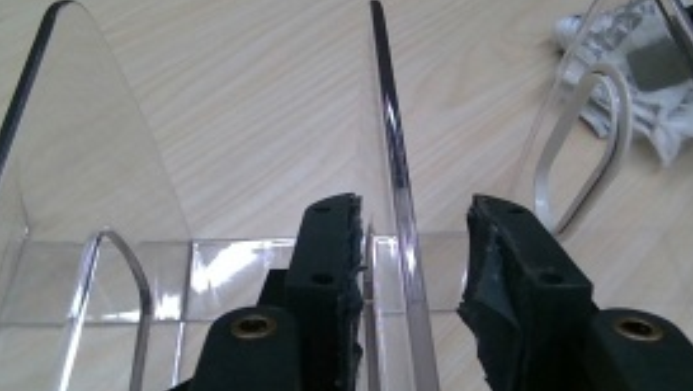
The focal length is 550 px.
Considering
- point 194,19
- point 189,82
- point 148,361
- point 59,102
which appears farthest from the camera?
point 194,19

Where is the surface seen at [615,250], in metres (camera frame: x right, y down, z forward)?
(0.134, 0.027, 0.267)

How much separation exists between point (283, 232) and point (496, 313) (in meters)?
0.197

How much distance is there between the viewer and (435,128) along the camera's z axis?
0.314 m

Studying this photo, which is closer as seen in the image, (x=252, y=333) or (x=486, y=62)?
(x=252, y=333)

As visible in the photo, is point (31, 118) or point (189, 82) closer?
point (31, 118)

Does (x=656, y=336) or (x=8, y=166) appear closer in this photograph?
(x=656, y=336)

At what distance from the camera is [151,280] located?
0.749 feet

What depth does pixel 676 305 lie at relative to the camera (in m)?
0.249

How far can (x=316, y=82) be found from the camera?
334 millimetres

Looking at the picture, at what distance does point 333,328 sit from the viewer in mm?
75

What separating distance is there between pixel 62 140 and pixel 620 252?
24.6 cm

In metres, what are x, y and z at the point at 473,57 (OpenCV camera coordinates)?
(0.081, -0.088, 0.351)

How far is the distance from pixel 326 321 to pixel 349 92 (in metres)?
0.266

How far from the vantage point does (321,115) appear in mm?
318

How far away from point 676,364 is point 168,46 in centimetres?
34.5

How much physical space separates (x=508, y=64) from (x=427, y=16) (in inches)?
2.63

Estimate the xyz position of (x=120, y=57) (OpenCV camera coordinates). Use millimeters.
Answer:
(-137, -84, 344)

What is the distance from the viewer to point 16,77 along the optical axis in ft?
1.093

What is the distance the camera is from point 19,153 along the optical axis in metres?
0.102

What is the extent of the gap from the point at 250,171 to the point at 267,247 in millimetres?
50

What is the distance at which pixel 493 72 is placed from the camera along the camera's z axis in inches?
13.49

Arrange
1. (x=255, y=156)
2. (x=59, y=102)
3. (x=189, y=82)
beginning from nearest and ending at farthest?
(x=59, y=102) < (x=255, y=156) < (x=189, y=82)
